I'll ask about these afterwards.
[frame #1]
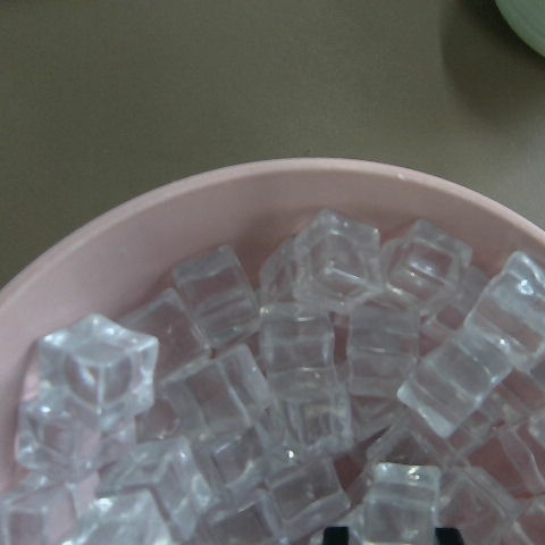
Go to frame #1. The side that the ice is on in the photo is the left.
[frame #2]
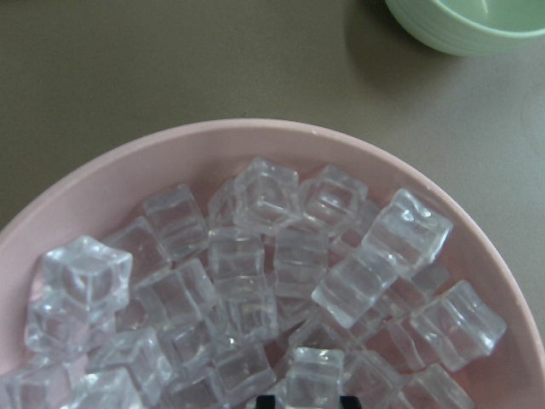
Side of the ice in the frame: left.
